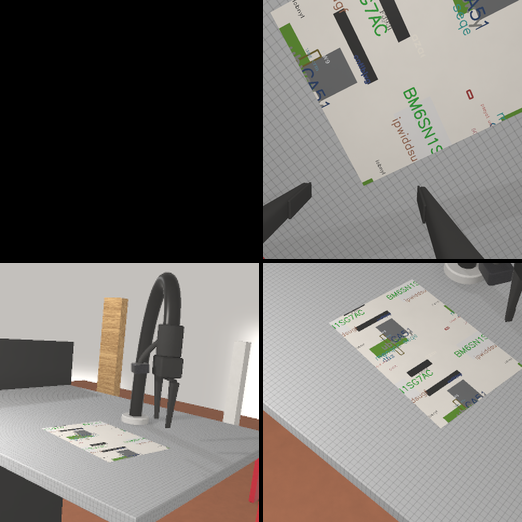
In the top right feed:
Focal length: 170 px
Q1. how far away is the surface at (435, 105) from the camera in this shot
A) 7.3 inches
B) 2.3 inches
C) 1.3 inches
D) 4.1 inches
A1. A

Q2. How far from the surface at (400, 231) is the surface at (445, 91)?
A) 6.9 inches
B) 3.9 inches
C) 2.3 inches
D) 1.3 inches
A2. A

Q3. Camera distance of the surface at (445, 91)?
A) 16.8 inches
B) 11.1 inches
C) 4.8 inches
D) 7.3 inches
A3. D

Q4. What's the distance to the surface at (473, 73) from the camera position?
A) 1.9 inches
B) 7.2 inches
C) 3.7 inches
D) 1.0 inches
A4. B

Q5. Range to the surface at (472, 83)?
A) 3.7 inches
B) 7.2 inches
A5. B

